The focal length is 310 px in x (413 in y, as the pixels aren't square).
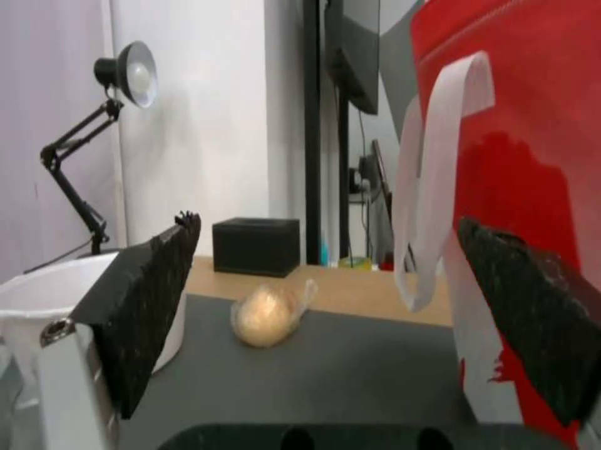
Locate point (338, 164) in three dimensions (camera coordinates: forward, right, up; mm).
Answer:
(1434, 171, 206)

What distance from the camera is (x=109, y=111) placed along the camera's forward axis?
2.666 ft

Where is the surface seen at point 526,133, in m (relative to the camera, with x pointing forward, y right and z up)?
(0.150, 0.112, 0.033)

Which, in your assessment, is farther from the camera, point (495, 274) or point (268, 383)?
point (268, 383)

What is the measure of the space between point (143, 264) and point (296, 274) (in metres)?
0.691

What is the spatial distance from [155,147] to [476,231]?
105.4cm

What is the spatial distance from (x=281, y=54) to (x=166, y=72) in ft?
1.191

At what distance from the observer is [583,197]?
132 mm

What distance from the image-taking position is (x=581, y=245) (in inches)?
5.22

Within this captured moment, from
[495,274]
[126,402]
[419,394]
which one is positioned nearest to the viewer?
[126,402]

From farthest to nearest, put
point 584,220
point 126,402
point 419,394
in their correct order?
point 419,394 → point 584,220 → point 126,402

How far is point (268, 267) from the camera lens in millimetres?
748

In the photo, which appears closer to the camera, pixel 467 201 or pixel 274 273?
pixel 467 201

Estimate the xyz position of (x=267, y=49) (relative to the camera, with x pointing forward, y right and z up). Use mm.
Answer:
(847, -98, 365)

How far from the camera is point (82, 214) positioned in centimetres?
85.8

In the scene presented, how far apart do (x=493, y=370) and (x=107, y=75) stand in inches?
37.05

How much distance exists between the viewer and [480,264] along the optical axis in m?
0.107

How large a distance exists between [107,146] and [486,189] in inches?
44.82

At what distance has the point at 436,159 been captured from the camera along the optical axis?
6.86 inches

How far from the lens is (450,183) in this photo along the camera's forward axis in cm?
17.2

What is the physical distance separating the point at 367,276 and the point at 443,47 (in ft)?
1.876

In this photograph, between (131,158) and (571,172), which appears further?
(131,158)

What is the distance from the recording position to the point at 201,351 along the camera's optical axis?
44.5 centimetres
